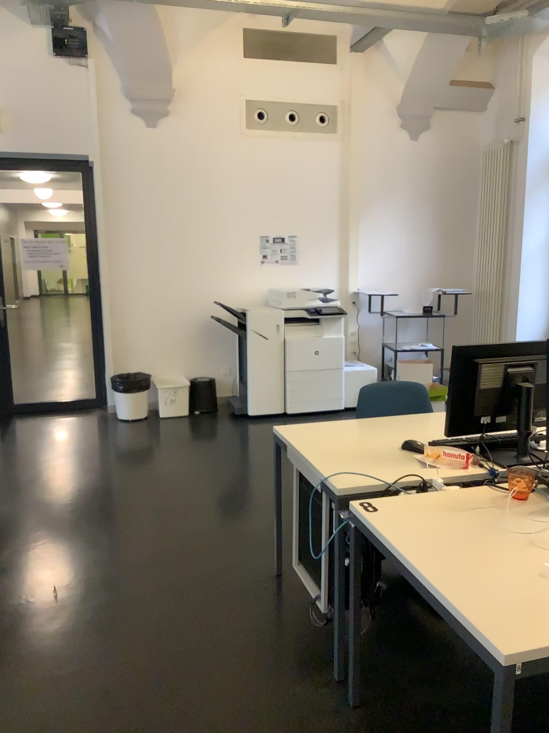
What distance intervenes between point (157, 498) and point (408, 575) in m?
2.52

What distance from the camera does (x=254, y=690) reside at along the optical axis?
85.2 inches

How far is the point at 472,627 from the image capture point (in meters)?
1.31

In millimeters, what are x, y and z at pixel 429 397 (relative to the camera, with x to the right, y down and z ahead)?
(834, 212, 3283)

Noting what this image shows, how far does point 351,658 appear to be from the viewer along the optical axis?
2.13m

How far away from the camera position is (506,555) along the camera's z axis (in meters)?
1.61

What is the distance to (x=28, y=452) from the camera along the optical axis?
468cm

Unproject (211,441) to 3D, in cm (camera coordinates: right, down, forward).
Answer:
(-50, 67, 497)

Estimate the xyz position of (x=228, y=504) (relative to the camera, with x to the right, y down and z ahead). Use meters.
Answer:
(-0.27, 0.89, 3.75)

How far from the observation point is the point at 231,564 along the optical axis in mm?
3016

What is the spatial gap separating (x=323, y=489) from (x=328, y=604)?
47 centimetres

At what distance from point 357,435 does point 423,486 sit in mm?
603

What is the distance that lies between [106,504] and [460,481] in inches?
93.7

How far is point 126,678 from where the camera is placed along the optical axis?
7.29 feet

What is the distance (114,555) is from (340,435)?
1356mm

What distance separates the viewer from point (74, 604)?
106 inches

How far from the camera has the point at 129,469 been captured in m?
4.32

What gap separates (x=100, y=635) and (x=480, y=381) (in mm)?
1812
